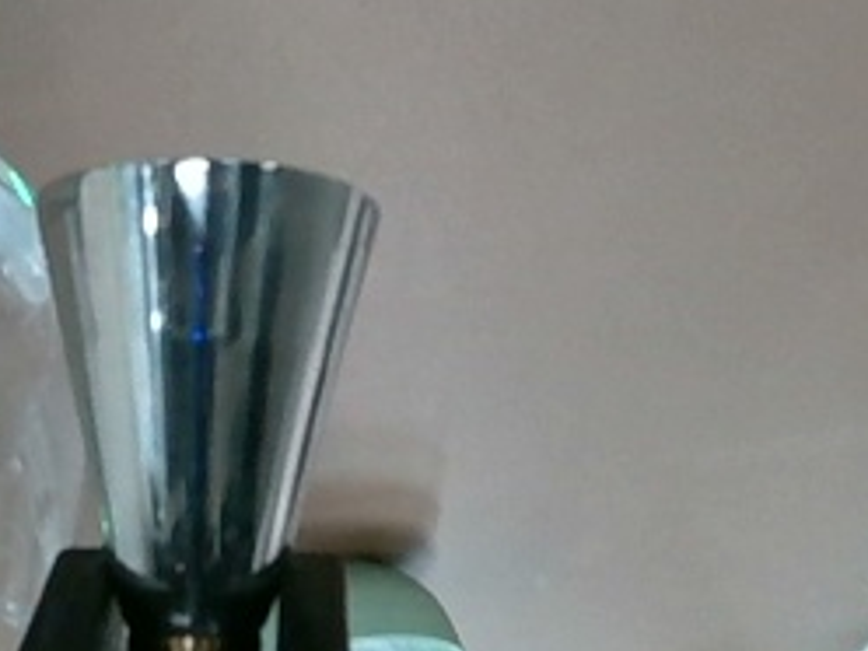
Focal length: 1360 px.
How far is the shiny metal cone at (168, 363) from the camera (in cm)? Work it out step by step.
Physical size: about 4.3 cm
Edge pixels: (120, 560), (219, 163)
Apparent size = sqrt((219 - 120)^2 + (560 - 163)^2) = 409 px
Distance = focal length * physical size / apparent size = 1360 * 4.3 / 409 = 14.3 cm
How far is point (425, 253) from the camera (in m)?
0.503
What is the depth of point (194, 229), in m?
0.135
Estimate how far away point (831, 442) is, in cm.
70.8
